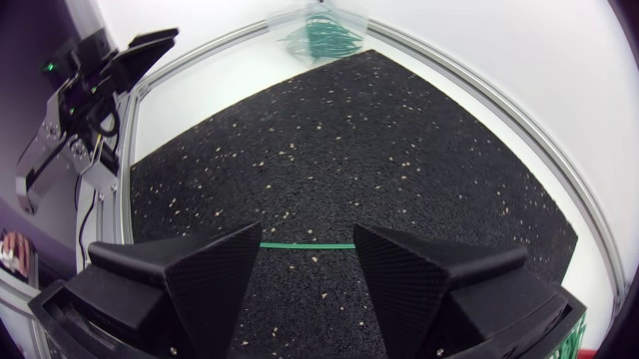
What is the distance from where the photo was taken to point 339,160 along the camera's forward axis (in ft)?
0.977

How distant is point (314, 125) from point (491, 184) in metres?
0.282

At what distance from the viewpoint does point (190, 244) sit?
64mm

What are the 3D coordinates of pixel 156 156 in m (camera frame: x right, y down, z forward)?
(-0.286, -0.023, 0.353)

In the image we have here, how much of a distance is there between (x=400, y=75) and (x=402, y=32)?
194 mm

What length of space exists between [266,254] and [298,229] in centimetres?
4.6

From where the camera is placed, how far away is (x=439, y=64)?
412mm

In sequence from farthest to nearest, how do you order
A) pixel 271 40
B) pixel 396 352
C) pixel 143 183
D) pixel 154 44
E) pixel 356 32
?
pixel 271 40 > pixel 356 32 > pixel 143 183 > pixel 154 44 > pixel 396 352

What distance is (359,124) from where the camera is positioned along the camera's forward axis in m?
0.332

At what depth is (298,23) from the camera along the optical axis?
374mm

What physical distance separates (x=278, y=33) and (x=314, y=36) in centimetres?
13.3

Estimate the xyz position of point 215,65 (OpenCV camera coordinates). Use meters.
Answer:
(-0.264, -0.287, 0.546)

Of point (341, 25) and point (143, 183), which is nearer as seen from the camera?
point (143, 183)

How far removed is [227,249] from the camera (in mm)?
77

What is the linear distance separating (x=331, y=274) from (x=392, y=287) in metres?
0.158

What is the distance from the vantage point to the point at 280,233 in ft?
0.817

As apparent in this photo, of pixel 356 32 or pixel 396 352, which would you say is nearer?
pixel 396 352

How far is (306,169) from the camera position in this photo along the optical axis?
29.6 centimetres

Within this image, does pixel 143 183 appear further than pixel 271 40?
No

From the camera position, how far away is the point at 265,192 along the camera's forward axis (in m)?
0.283

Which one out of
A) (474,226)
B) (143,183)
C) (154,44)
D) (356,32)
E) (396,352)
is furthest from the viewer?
(356,32)

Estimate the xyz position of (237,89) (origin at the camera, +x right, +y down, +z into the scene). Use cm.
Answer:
(-15.5, -16.9, 44.6)

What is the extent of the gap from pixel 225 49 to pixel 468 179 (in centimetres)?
70.9
